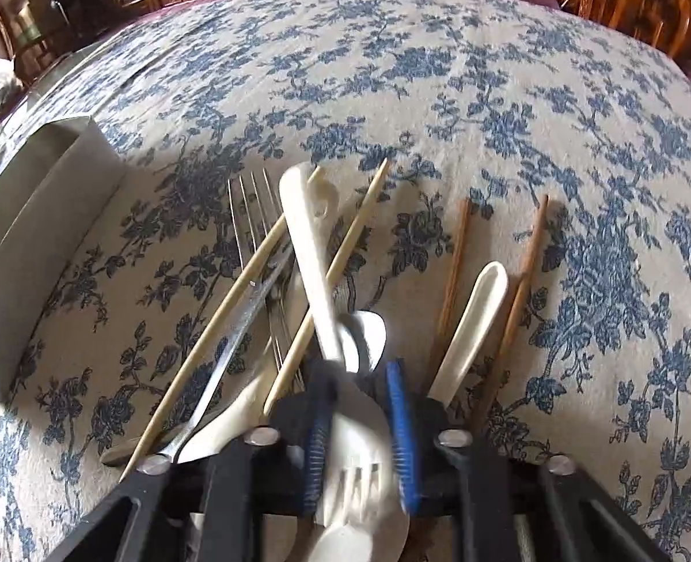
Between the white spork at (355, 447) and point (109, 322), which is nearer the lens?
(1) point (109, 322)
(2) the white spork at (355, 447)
2
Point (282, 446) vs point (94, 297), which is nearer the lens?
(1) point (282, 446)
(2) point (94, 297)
1
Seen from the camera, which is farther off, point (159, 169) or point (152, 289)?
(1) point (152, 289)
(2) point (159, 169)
2
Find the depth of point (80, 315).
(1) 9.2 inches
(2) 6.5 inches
2
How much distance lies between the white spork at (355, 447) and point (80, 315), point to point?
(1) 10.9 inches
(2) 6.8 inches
2
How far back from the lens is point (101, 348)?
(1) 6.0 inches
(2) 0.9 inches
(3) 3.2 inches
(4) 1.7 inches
1
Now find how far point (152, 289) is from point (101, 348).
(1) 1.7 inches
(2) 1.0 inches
1
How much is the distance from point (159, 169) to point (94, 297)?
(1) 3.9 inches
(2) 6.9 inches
1
